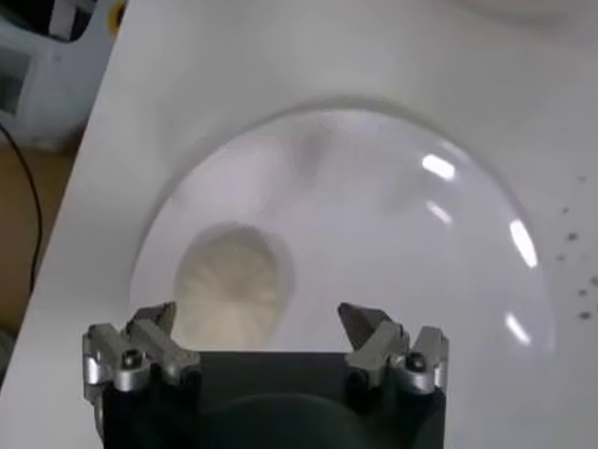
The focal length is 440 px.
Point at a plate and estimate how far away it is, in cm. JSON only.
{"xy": [389, 225], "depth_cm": 33.9}
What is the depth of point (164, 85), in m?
0.35
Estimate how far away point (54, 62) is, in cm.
84.3
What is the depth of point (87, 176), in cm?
33.8
